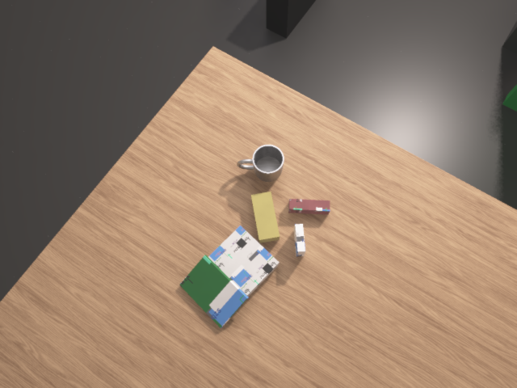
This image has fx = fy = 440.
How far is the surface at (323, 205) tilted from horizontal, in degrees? around 0°
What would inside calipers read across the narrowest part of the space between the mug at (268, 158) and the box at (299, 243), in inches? around 5 inches
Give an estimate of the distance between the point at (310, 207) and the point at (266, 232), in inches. around 5 inches
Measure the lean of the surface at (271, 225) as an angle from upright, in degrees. around 90°
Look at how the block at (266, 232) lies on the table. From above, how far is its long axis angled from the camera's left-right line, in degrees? around 80°
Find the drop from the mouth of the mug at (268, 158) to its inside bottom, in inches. around 2 inches
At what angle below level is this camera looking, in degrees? around 70°
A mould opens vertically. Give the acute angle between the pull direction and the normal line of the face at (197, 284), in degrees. around 21°
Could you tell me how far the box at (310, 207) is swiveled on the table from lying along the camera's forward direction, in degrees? around 83°
